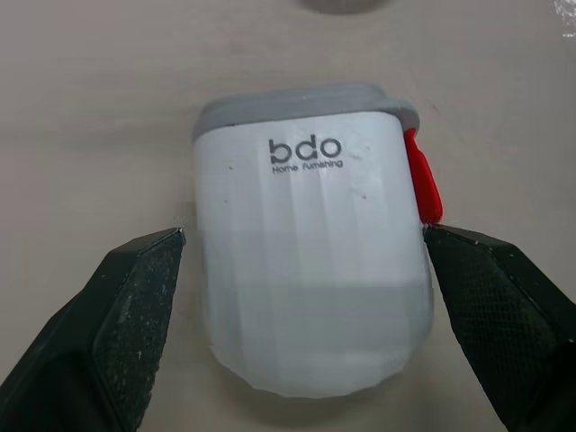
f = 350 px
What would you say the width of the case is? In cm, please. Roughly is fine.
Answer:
6 cm
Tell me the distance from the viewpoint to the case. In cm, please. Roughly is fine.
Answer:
8 cm
